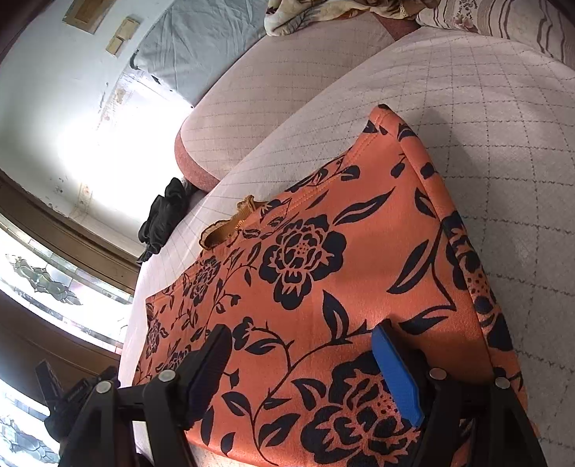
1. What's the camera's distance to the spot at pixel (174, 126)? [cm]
86.3 centimetres
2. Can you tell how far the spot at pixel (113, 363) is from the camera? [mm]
890 millimetres
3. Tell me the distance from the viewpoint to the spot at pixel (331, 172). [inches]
8.9 inches
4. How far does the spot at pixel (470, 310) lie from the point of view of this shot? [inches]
3.0 inches
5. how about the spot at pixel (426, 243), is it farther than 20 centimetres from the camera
Nope
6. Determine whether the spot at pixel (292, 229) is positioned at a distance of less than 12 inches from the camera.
Yep
